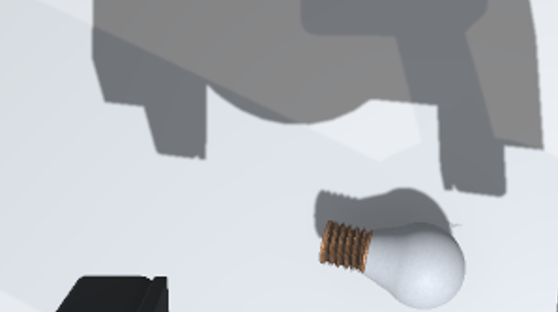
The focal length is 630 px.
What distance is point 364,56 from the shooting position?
182mm

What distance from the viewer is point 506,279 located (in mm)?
169

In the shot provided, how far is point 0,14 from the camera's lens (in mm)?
210

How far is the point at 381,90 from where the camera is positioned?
0.591ft

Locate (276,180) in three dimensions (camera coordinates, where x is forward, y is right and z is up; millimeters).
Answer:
(185, -1, -7)

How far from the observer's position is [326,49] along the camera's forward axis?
0.606ft

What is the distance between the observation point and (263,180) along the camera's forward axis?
7.32 inches

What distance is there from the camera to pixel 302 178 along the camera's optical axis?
183mm

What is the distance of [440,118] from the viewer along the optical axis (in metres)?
0.176
